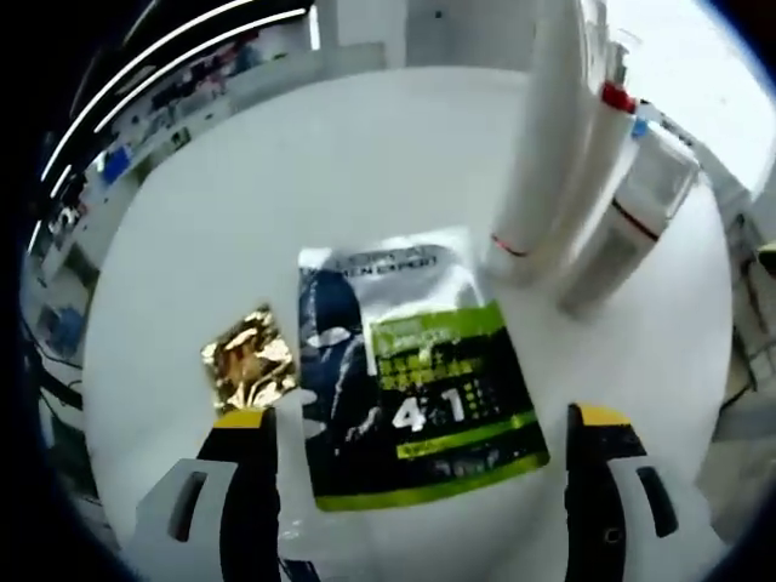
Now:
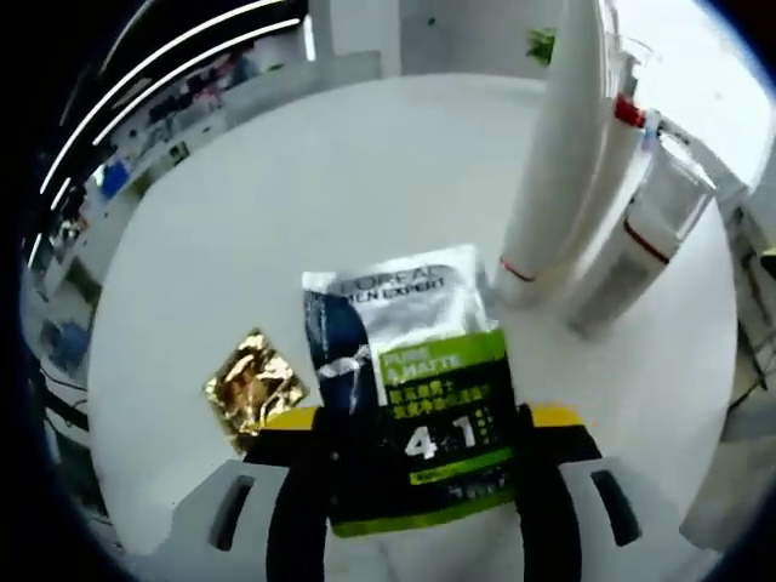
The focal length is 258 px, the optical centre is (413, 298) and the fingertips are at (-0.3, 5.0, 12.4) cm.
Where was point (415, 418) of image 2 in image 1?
[404, 389]
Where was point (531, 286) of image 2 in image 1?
[523, 261]
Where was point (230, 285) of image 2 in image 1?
[230, 263]
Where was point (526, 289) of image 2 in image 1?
[518, 264]
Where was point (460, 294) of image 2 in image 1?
[452, 271]
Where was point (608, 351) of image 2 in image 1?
[599, 331]
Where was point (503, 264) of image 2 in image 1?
[496, 242]
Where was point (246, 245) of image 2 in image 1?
[246, 226]
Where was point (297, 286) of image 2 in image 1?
[294, 263]
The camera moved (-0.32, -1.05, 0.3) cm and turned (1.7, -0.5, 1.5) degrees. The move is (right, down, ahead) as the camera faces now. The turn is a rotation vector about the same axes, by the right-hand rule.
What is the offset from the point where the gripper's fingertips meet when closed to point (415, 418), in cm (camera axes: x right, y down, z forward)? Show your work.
In image 1: (404, 389)
Lens distortion: too large to triangulate
Depth by eye ~ 11.7 cm
Right of the camera ~ 0.1 cm
Down from the camera ~ 5.9 cm
Offset = (right, down, depth) - fingertips = (0.1, 5.9, 11.7) - (-0.3, 5.0, 12.4) = (0.4, 0.9, -0.7) cm
Between the fingers? yes
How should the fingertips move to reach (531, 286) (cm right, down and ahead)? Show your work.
In image 1: (523, 261)
Lens distortion: too large to triangulate
Depth by eye ~ 13.1 cm
Right of the camera ~ 6.5 cm
Down from the camera ~ -0.6 cm
Offset = (right, down, depth) - fingertips = (6.5, -0.6, 13.1) - (-0.3, 5.0, 12.4) = (6.8, -5.6, 0.7) cm
Between the fingers? no
